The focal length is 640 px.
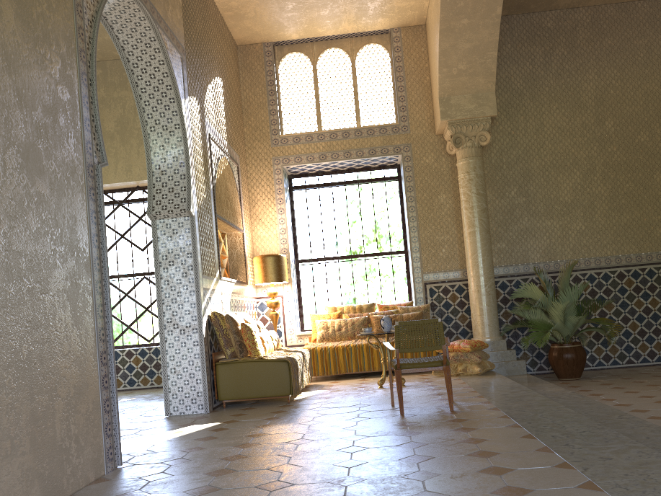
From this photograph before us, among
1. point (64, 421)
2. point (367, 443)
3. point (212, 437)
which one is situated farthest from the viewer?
point (212, 437)

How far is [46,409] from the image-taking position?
203 inches

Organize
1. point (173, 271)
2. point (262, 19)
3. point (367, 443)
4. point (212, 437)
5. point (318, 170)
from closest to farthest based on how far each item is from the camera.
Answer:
point (367, 443) < point (212, 437) < point (173, 271) < point (262, 19) < point (318, 170)

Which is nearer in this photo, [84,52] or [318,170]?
[84,52]

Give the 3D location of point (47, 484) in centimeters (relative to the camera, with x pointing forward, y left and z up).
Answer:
(502, 227, -190)

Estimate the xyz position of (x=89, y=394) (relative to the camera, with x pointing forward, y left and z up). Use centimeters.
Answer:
(594, 227, -138)

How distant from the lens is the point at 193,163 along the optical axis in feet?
34.5

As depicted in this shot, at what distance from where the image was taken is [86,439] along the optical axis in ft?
19.0

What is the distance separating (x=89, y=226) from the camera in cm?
635

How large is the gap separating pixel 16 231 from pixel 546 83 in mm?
12967

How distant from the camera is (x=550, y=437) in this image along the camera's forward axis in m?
6.08

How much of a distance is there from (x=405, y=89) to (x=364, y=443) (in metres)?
10.5

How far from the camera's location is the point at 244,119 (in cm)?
1542

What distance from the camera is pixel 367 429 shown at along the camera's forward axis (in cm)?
730

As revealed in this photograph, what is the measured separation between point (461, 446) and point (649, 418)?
12.7 feet

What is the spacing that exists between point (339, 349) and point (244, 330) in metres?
3.51

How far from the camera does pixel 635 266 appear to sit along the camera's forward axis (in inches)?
568

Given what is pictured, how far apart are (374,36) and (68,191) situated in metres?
11.2

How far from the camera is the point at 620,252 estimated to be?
14.5 m

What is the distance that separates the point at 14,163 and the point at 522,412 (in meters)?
6.01

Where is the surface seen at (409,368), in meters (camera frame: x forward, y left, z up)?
(8.42, -1.06, -1.61)

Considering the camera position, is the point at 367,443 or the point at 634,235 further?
the point at 634,235

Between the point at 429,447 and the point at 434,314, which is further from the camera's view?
the point at 434,314
